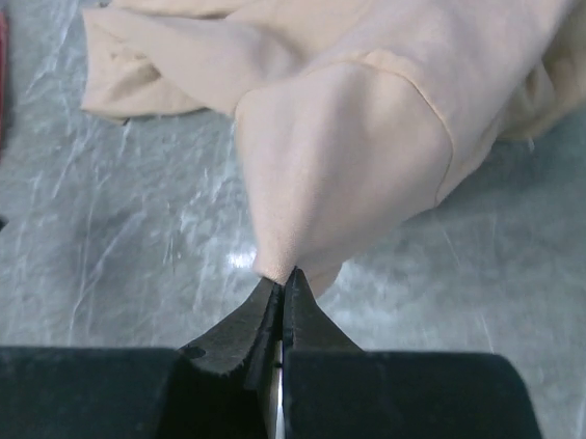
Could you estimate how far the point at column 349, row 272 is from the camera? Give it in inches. 13.3
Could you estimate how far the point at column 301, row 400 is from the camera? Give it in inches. 1.2
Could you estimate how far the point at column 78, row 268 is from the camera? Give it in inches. 19.4
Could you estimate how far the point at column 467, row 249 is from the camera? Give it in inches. 11.7
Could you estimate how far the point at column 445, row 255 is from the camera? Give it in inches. 12.0
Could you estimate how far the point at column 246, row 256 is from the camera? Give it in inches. 15.1
